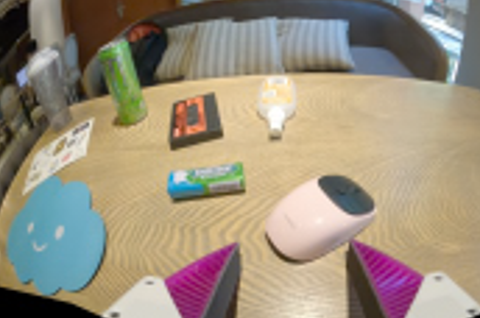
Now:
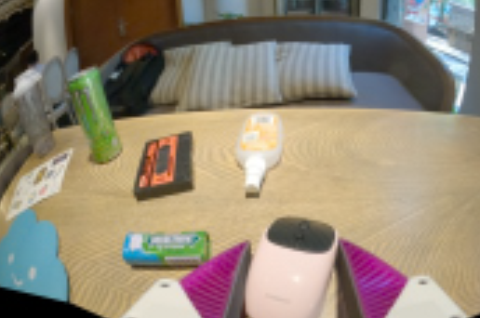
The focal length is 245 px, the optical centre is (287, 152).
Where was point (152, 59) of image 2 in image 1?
[155, 38]
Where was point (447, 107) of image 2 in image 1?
[441, 78]
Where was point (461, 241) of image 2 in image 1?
[448, 176]
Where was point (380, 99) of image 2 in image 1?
[377, 71]
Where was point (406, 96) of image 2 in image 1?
[400, 67]
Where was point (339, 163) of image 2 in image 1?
[343, 115]
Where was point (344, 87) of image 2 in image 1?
[343, 59]
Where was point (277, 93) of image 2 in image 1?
[280, 65]
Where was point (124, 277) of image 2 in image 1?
[165, 211]
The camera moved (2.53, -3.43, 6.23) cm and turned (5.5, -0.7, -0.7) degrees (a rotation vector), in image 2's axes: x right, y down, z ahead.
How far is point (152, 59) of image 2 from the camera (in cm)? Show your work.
In image 1: (155, 38)
Lens distortion: too large to triangulate
Depth: about 117.2 cm
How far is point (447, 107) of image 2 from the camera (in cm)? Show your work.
In image 1: (441, 78)
Lens distortion: too large to triangulate
Depth: about 79.0 cm
